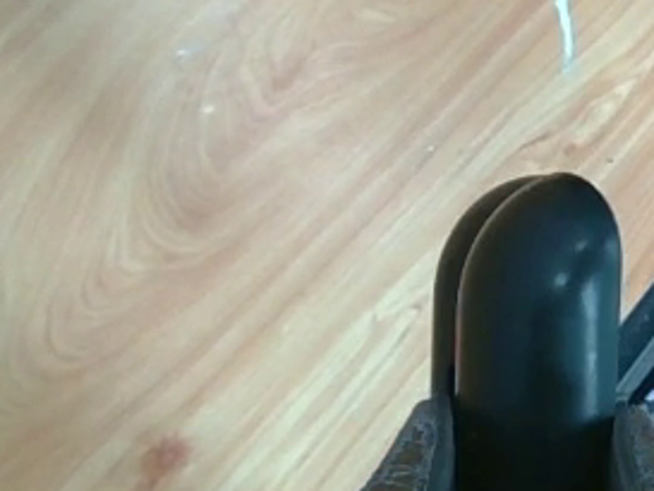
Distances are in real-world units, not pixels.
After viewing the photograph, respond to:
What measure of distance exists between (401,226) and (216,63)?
0.274ft

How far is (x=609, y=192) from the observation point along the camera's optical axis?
16.05 inches

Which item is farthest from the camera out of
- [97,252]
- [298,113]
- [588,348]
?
[298,113]

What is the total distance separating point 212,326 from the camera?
1.123 ft

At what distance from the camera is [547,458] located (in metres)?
0.129

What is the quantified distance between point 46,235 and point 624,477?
0.232 meters

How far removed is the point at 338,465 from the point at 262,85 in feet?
0.438

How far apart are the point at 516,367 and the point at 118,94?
0.708 ft

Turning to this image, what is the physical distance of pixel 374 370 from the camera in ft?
1.215

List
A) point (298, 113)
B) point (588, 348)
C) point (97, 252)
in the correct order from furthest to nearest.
point (298, 113), point (97, 252), point (588, 348)

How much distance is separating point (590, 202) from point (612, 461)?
0.111 feet

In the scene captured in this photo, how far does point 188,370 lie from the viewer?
341 mm

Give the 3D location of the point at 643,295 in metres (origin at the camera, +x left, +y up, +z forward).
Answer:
(-0.134, -0.021, 0.425)

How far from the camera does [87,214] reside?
1.054 feet

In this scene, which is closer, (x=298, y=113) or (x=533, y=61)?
(x=298, y=113)

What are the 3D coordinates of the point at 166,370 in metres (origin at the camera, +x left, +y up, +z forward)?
(0.048, -0.039, 0.337)

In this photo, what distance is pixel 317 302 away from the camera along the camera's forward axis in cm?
35.7

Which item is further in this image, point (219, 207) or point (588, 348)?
point (219, 207)

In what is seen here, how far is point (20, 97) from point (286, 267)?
0.308ft

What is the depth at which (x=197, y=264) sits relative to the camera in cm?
33.8

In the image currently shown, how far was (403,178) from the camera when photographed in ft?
1.198

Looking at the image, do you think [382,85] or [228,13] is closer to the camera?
[228,13]

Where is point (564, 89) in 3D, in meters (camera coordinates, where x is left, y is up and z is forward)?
(-0.091, 0.060, 0.391)
